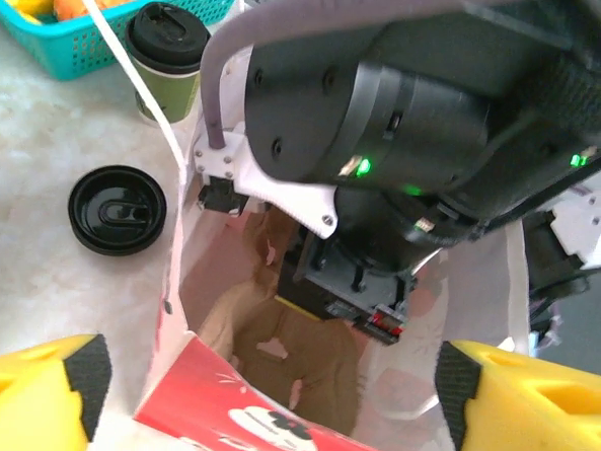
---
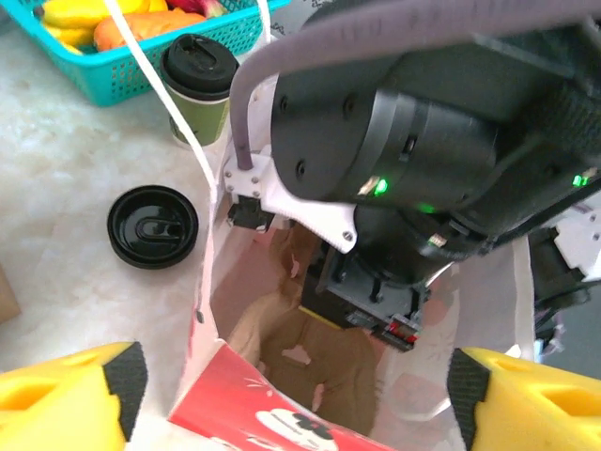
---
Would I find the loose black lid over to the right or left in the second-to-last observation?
left
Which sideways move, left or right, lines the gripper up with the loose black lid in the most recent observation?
left
